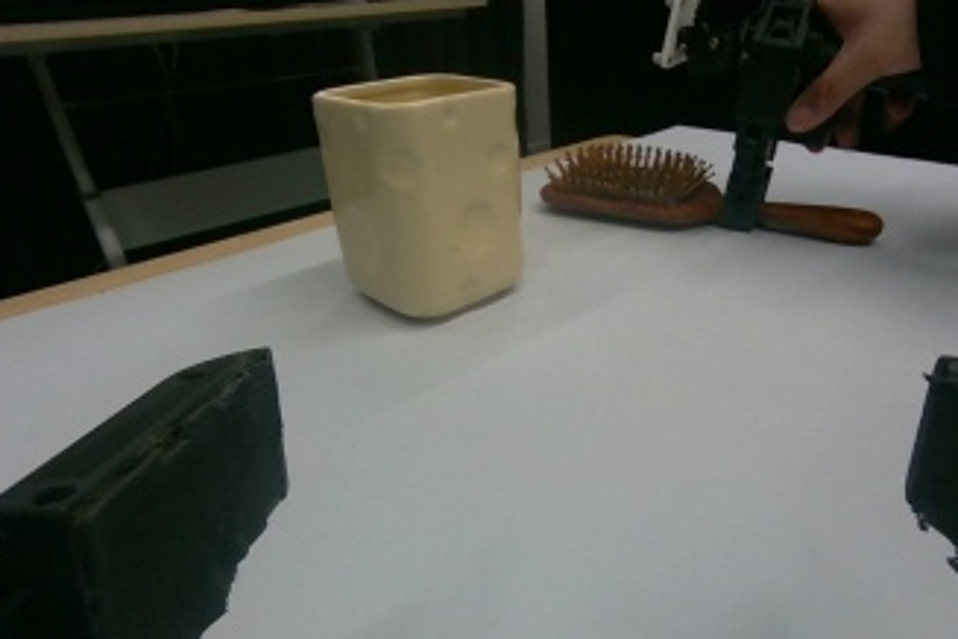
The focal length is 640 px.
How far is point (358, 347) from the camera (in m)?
0.320
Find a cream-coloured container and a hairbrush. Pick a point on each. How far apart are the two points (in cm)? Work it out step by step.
Cream-coloured container: at (417, 130), depth ≈ 28.5 cm
Hairbrush: at (643, 183), depth ≈ 45.6 cm
Offset in the image plane ≈ 13.2 cm
Depth offset = 45.6 − 28.5 = 17.1 cm
Total distance = √(offset in the image plane² + depth offset²) = √(13.2² + 17.1²) = 21.6 cm
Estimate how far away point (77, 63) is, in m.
1.385
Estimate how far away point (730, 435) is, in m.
0.248
